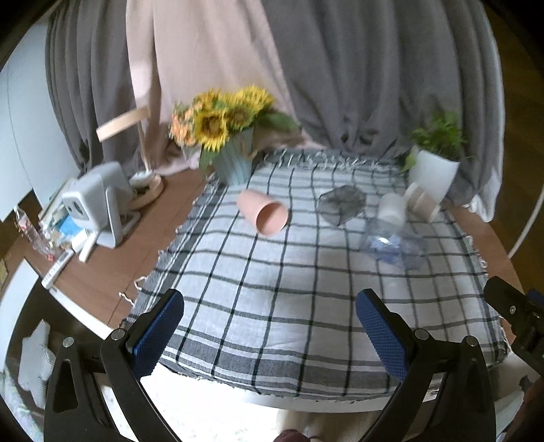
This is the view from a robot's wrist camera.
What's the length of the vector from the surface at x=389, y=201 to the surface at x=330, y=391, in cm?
about 36 centimetres

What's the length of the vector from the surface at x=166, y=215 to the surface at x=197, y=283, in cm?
about 27 centimetres

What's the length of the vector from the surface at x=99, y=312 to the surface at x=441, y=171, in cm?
about 82 centimetres

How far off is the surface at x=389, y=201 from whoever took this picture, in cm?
about 38 centimetres

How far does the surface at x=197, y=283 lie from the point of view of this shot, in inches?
about 13 inches

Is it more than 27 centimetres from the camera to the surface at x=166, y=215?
yes

